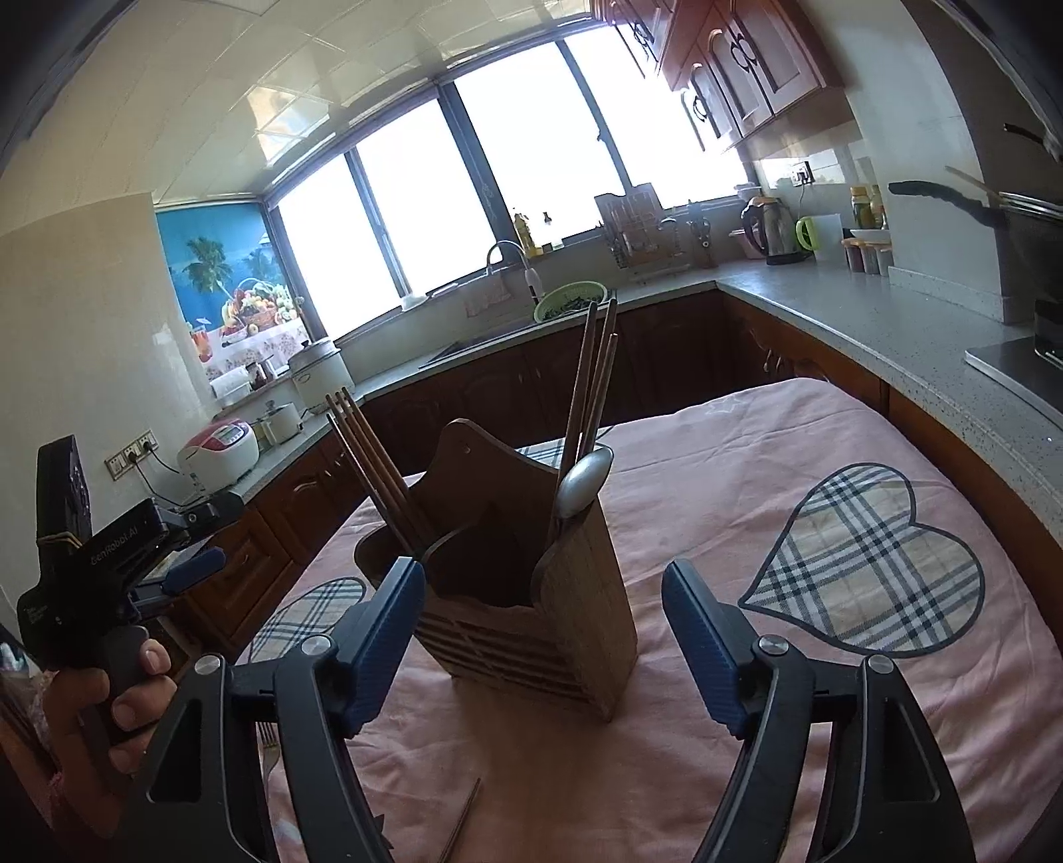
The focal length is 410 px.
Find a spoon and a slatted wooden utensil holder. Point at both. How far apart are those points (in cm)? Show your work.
Spoon: at (584, 480), depth: about 17.0 cm
Slatted wooden utensil holder: at (515, 615), depth: about 18.4 cm
Difference in the image plane: about 7.2 cm
Depth difference = 18.4 - 17.0 = 1.4 cm
Distance = sqrt(difference in the image plane^2 + depth difference^2) = sqrt(7.2^2 + 1.4^2) = 7.3 cm
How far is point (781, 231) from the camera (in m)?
1.07
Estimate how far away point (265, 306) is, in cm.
187.2
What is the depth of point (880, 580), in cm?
20.4
